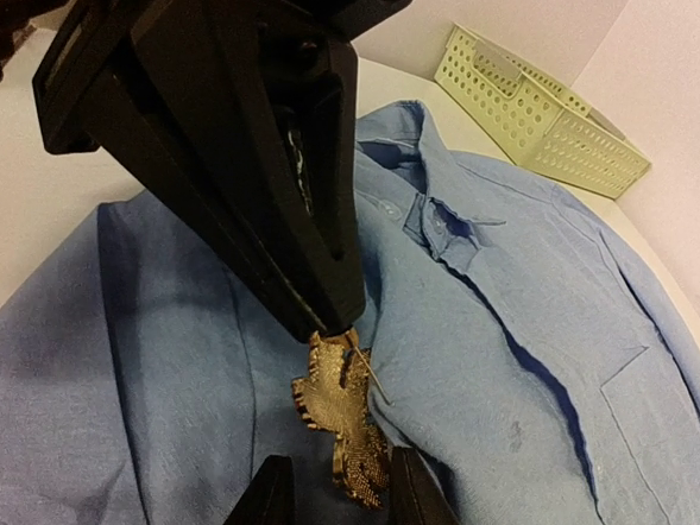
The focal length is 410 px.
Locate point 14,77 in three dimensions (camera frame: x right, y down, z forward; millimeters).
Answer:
(-199, -111, 169)

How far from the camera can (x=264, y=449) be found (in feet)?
0.330

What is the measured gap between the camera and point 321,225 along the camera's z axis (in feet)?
0.330

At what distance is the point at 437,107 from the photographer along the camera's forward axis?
0.406 meters

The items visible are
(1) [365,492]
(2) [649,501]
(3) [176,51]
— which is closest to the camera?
(3) [176,51]

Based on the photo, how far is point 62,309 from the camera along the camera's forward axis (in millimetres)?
99

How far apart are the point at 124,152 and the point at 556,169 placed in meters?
0.438

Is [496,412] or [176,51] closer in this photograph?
[176,51]

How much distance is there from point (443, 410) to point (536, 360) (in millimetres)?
66

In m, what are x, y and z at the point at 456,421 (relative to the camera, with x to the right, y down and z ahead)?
(0.036, 0.053, 0.128)

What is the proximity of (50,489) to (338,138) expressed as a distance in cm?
11.4

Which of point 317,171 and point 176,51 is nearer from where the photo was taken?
point 176,51

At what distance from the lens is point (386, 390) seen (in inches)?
4.94

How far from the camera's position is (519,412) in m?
0.144

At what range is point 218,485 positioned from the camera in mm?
90

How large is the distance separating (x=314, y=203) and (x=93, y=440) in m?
0.083

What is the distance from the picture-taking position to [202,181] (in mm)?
82
